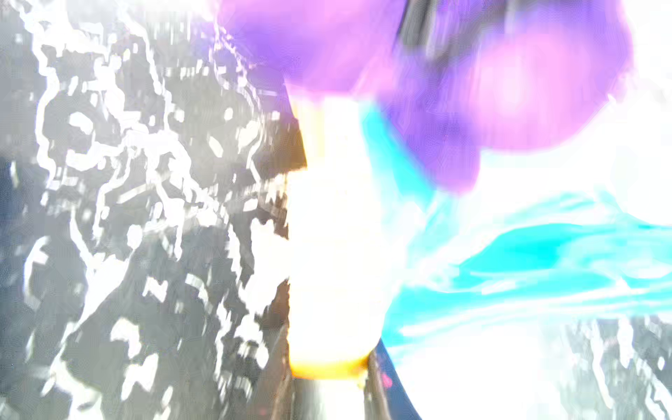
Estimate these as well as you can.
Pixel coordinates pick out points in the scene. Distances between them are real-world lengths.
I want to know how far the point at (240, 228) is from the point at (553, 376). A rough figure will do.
approx. 19 centimetres
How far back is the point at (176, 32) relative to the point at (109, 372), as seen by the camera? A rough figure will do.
approx. 5 centimetres
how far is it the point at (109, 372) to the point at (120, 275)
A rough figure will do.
approx. 4 centimetres
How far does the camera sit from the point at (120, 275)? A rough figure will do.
approx. 11 centimetres
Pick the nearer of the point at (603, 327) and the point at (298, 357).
the point at (298, 357)
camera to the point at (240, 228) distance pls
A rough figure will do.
approx. 13 centimetres
